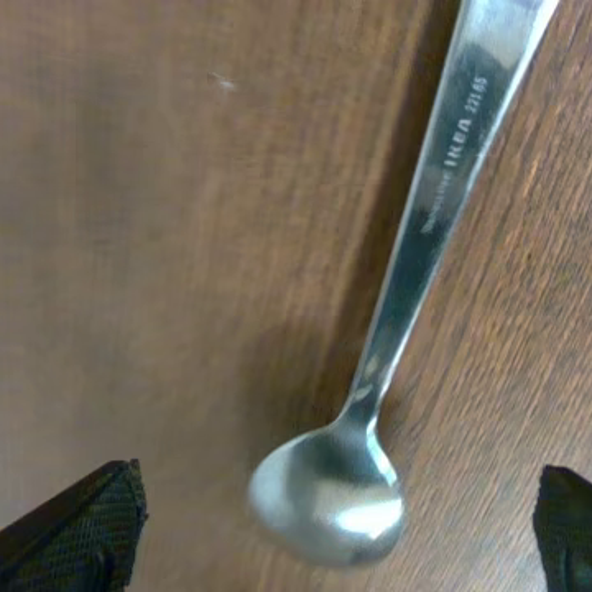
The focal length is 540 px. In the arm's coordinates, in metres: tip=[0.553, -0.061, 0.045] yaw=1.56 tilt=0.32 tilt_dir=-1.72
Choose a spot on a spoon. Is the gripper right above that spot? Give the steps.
Spoon: at (326, 499)
Where the gripper would land: (387, 375)
Error right in the image: about -0.015 m
Error up in the image: about -0.038 m
Image right, in the arm's axes = (cos(yaw), sin(yaw)) = (cos(1.56), sin(1.56)) = (0.011, 1.000)
Image up, in the arm's axes = (-sin(yaw), cos(yaw)) = (-1.000, 0.011)
Move = error right * image right + error up * image up = -0.015 * (0.011, 1.000) + (-0.038) * (-1.000, 0.011) = (0.038, -0.015) m
New position = tip + move = (0.553, -0.061) + (0.038, -0.015) = (0.591, -0.076) m
Distance to move = sqrt(0.038^2 + (-0.015)^2) = 0.041 m
Lined up (within 0.02 m)? 0.041 >= 0.02, so no
